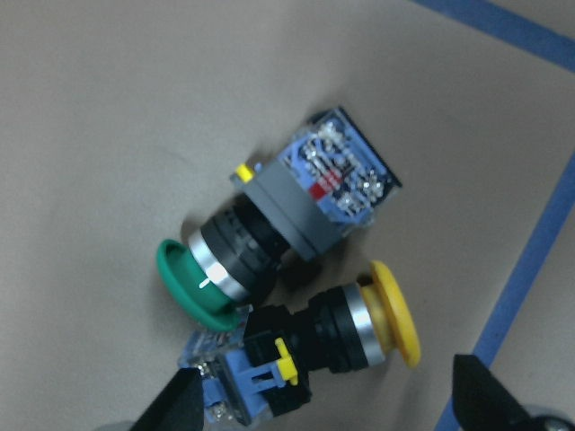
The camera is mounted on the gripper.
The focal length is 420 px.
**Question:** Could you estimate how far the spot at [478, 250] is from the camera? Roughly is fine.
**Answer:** 17 centimeters

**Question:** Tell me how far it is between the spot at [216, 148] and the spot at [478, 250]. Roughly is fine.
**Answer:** 11 centimeters

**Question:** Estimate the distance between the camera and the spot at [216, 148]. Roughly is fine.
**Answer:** 16 centimeters

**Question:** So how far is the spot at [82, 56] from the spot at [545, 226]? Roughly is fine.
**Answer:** 19 centimeters

